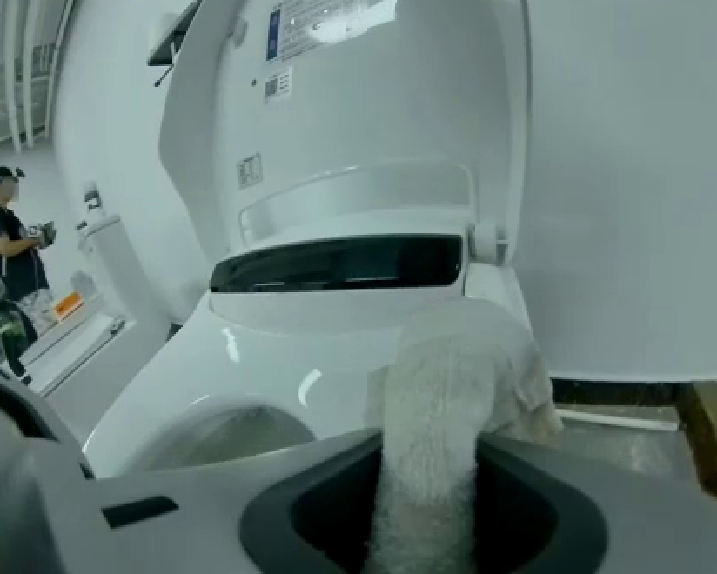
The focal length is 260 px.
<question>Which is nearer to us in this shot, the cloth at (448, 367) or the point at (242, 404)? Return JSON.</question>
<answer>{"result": "cloth at (448, 367)"}</answer>
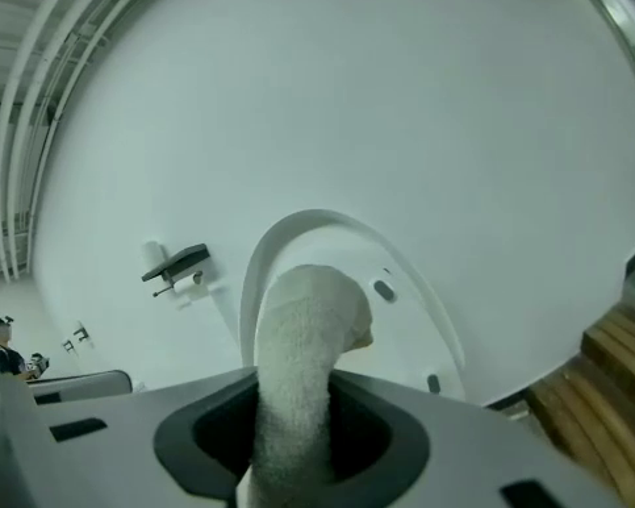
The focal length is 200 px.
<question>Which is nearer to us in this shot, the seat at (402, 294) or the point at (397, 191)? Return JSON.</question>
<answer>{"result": "seat at (402, 294)"}</answer>
